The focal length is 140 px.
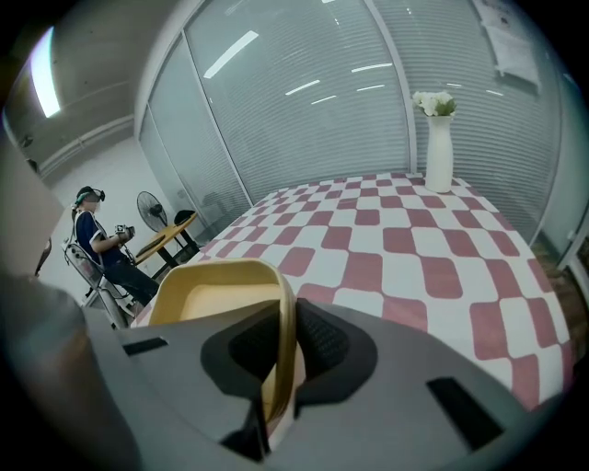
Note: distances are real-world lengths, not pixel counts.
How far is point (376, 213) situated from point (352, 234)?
108mm

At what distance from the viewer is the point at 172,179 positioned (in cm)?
147.1

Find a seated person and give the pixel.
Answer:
(97, 244)

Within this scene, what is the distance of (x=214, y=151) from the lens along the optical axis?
0.911m

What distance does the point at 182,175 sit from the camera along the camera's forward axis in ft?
4.259

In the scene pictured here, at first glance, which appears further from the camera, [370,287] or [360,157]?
[360,157]

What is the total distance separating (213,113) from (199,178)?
0.693m

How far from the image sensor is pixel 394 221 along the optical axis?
299mm

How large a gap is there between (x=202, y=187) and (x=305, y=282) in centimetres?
154.3

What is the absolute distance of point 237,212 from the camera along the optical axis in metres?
1.254

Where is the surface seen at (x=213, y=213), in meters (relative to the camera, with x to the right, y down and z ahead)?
(-0.973, -0.213, 1.488)

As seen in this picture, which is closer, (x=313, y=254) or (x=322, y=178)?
(x=313, y=254)

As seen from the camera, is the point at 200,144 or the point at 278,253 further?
the point at 200,144

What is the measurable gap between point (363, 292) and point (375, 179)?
52.5cm

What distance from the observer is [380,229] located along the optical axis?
294 mm

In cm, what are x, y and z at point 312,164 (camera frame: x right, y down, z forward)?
(9.1, -37.1, 71.2)

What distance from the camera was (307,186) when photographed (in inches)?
28.36

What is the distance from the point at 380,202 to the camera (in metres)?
0.383
